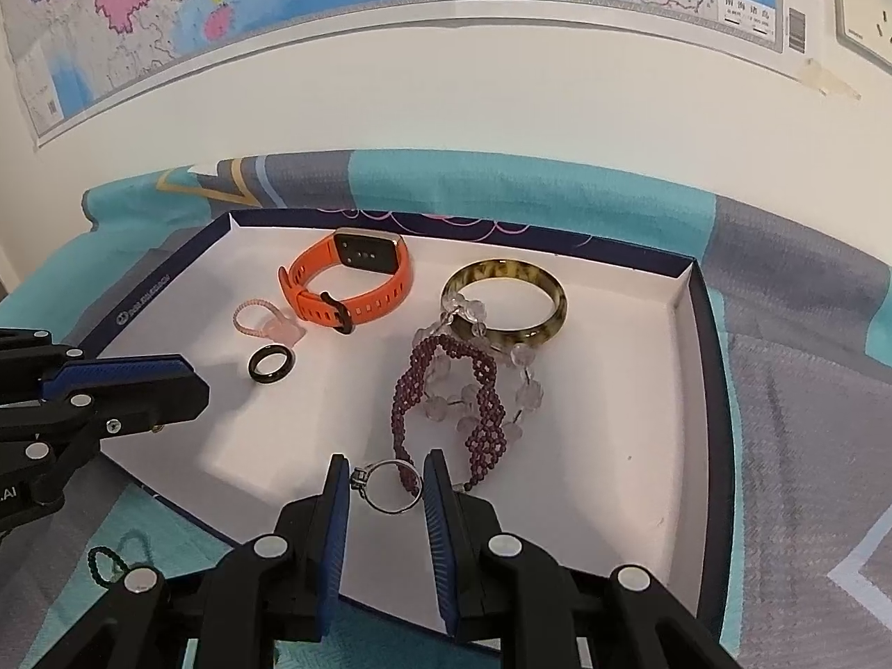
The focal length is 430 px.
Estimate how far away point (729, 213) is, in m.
0.186
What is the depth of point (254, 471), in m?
0.161
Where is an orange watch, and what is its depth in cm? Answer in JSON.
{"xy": [370, 250], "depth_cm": 22.9}
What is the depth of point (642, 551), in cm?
11.3
